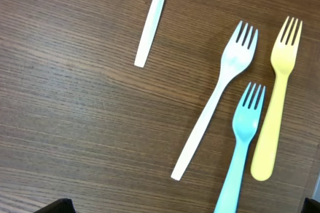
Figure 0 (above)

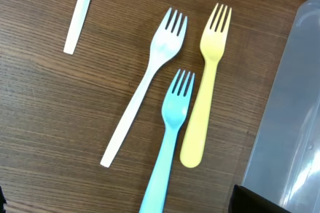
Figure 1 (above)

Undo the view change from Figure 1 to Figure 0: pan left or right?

right

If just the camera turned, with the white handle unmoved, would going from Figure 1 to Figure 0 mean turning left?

yes

